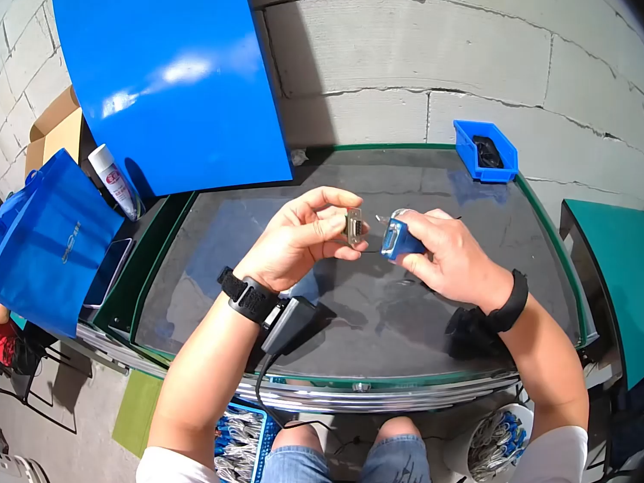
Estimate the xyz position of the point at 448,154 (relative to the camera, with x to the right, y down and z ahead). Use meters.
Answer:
(0.285, -0.191, 0.519)

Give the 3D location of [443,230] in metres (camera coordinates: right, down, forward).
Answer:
(0.111, -0.010, 0.223)

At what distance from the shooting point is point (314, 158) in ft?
1.80

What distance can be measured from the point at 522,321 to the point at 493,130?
0.45m

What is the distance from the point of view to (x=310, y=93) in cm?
47.9

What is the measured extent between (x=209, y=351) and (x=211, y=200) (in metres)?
0.36

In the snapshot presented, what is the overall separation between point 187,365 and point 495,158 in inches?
24.44

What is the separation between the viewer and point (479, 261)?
215 millimetres

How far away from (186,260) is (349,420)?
0.92 m

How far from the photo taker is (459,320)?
9.85 inches

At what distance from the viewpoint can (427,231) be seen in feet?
0.74

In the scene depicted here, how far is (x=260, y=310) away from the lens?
0.25m

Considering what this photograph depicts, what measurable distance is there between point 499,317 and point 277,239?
229 mm

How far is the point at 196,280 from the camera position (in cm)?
37.2

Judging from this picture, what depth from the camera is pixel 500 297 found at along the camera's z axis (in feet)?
0.67

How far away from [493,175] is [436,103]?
0.19 meters

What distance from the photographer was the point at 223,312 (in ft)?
0.79

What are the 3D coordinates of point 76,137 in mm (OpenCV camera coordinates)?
(-597, -263, 399)
